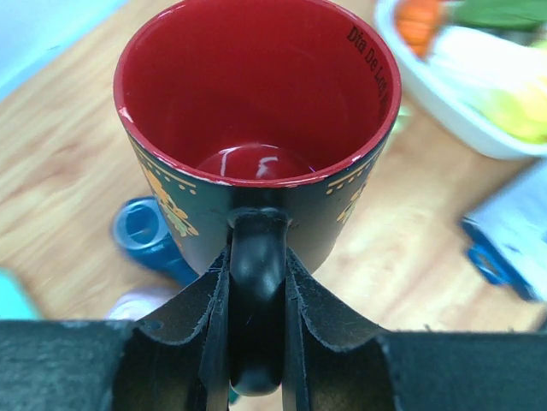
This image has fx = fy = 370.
Estimate the real-world distance between the surface at (540, 260) and the surface at (191, 212). Answer in a sentence.
The surface at (540, 260) and the surface at (191, 212) are 42.8 centimetres apart.

how far the surface at (288, 153) from the surface at (357, 227)
Answer in a sentence.
The distance of the surface at (288, 153) from the surface at (357, 227) is about 26.7 centimetres.

how far the surface at (96, 126) from the surface at (166, 173)
Answer in a sentence.
Measured point to point, the surface at (96, 126) and the surface at (166, 173) are 44.7 centimetres apart.

